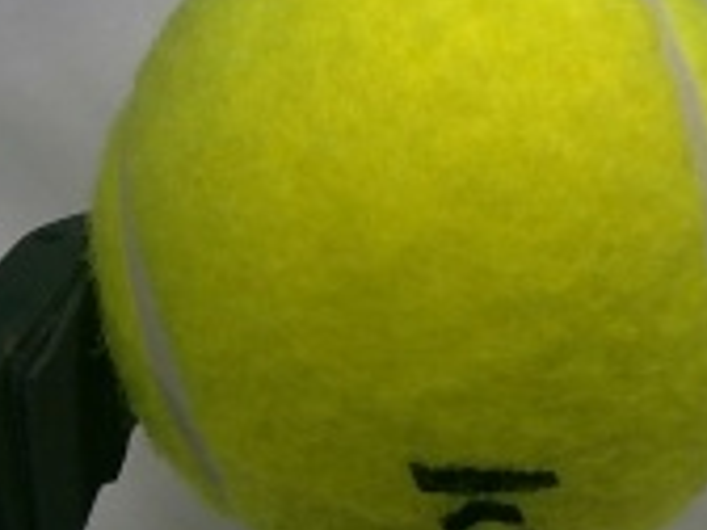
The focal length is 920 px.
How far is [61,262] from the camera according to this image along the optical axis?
8.1 centimetres

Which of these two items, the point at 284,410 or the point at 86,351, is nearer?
the point at 284,410

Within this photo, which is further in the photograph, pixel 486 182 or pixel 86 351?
pixel 86 351

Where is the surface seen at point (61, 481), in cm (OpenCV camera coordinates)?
(-2.3, 1.7, 7.2)

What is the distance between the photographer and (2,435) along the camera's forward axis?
0.063 metres

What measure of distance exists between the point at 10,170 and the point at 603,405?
16.5 centimetres

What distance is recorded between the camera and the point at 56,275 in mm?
79

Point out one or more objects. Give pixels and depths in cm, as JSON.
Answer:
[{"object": "yellow tennis ball", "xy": [452, 237], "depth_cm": 5.0}]

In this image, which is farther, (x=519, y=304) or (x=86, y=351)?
(x=86, y=351)

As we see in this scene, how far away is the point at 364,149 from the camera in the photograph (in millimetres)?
51

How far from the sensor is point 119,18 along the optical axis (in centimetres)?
23.5

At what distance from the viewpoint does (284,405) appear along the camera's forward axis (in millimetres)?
55

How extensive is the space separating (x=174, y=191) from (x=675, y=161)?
30 millimetres

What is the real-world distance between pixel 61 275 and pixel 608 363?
0.048 metres

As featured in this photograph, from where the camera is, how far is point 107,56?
222 mm

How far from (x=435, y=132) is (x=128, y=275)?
0.023 meters

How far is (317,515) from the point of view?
0.193 ft

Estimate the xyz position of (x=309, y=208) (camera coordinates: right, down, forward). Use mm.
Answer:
(-2, -3, 52)
